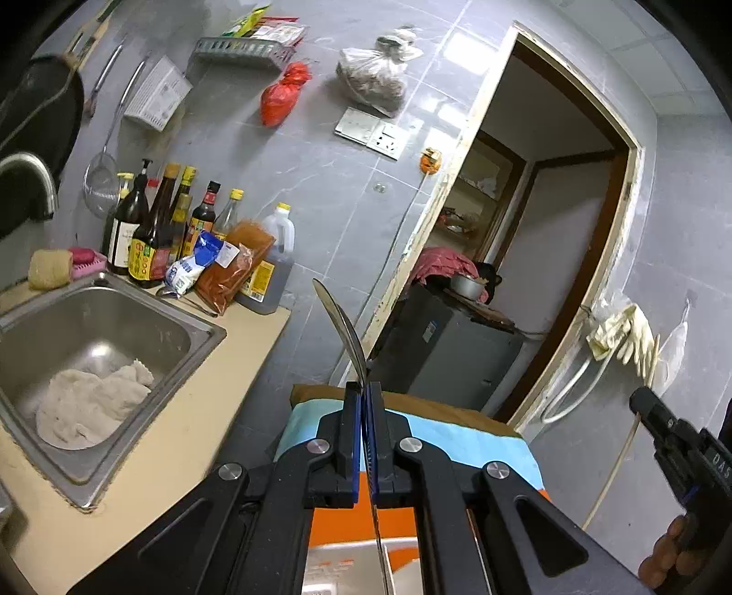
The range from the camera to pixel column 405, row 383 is 130.3 centimeters.
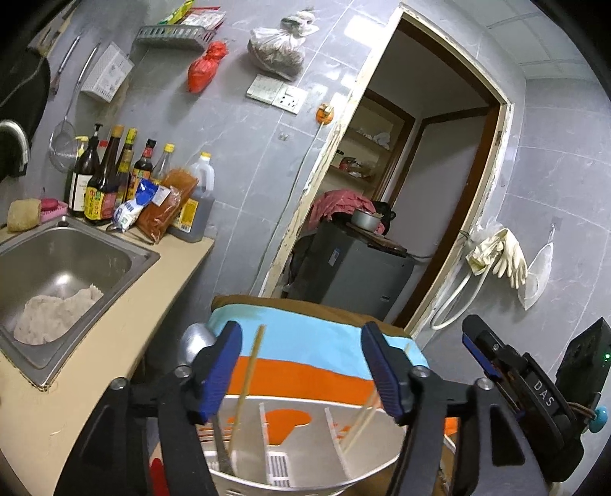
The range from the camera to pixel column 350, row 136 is 183.7 centimeters.
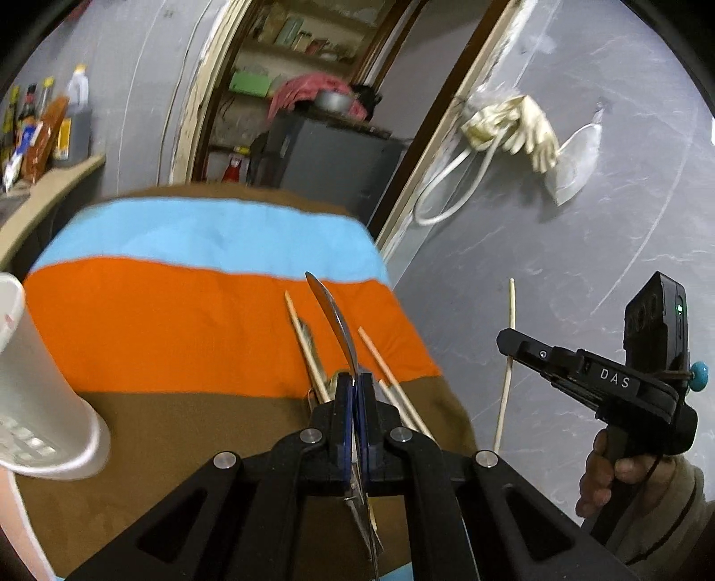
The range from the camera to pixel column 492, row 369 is 70.6 centimeters.
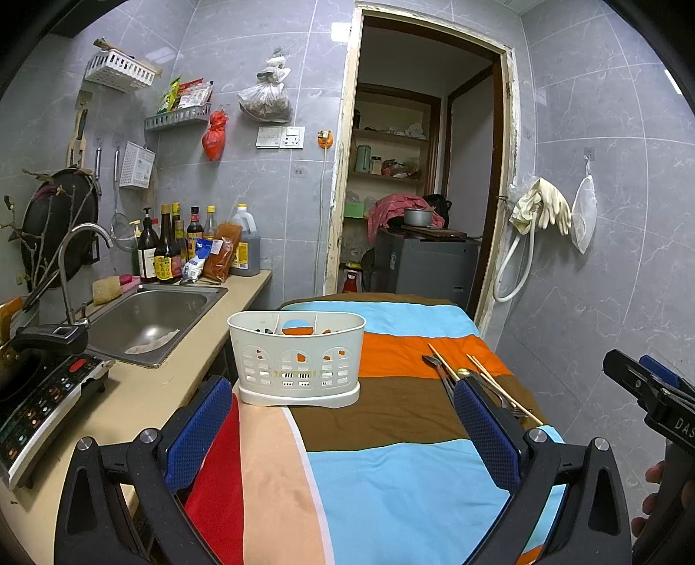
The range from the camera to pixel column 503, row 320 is 109.8 centimeters.
